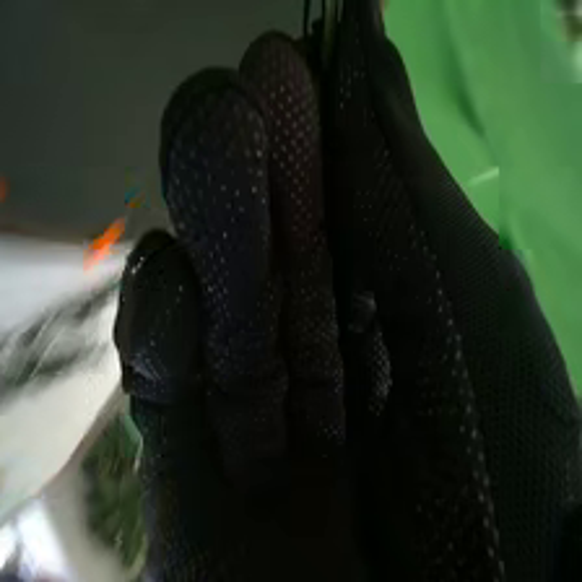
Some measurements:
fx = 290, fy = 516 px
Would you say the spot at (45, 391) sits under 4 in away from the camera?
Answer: No
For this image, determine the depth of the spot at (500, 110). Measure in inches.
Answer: About 45.7 in from the camera.
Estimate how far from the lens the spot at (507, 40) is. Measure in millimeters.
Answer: About 1157 mm from the camera.
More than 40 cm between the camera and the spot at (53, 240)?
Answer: No
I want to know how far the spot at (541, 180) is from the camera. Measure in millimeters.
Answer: Close to 1154 mm.
